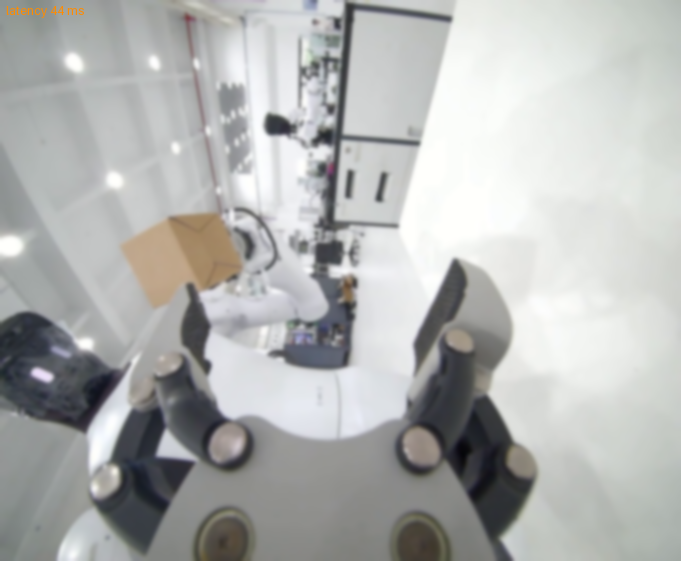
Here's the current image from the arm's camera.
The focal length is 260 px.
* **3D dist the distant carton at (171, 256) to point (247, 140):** 699 cm
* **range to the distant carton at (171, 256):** 26 cm
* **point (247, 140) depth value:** 622 cm
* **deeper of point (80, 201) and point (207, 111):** point (207, 111)
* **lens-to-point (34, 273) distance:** 307 cm
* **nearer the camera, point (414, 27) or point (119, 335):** point (414, 27)
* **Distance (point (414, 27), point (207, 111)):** 636 cm
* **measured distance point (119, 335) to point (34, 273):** 155 cm
